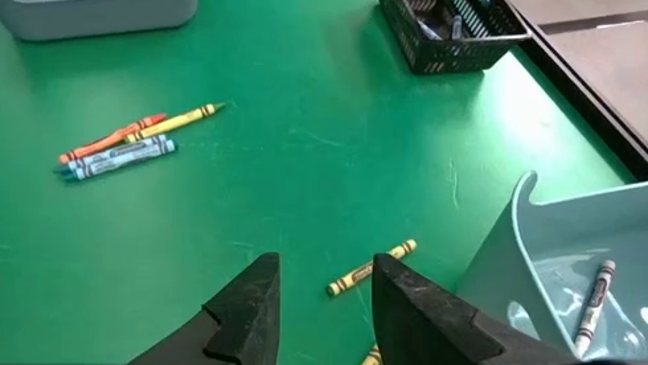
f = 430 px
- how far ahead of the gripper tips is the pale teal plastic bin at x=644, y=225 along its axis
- About 8.7 inches.
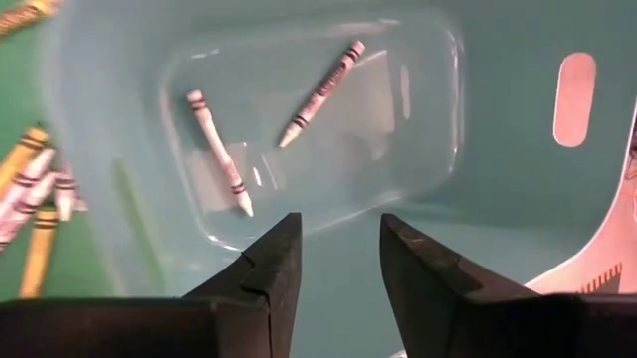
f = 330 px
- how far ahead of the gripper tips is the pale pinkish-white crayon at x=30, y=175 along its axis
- About 2.7 inches.
